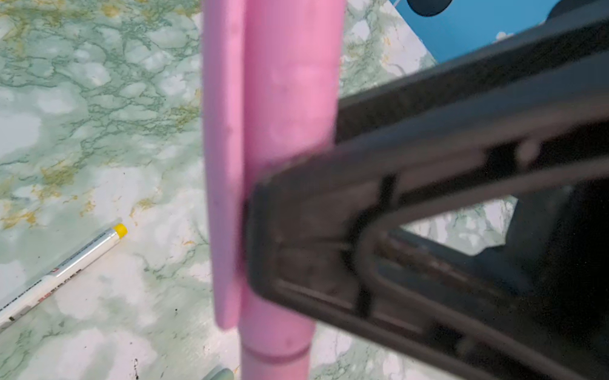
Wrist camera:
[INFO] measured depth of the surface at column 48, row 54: 11.9 in.
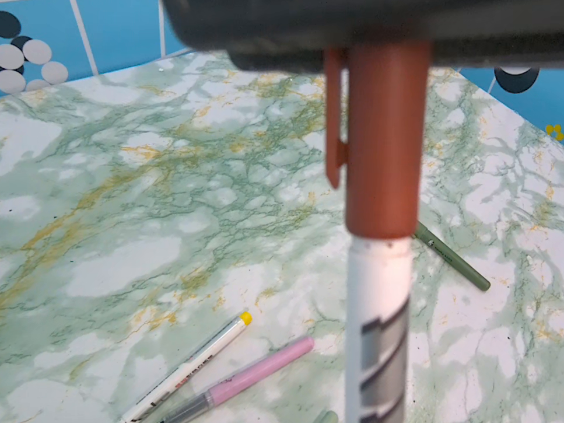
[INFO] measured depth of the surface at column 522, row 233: 15.5 in.
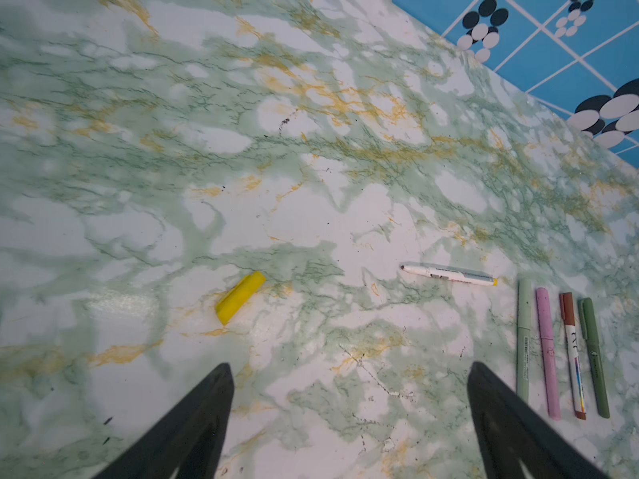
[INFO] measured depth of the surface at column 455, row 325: 10.8 in.
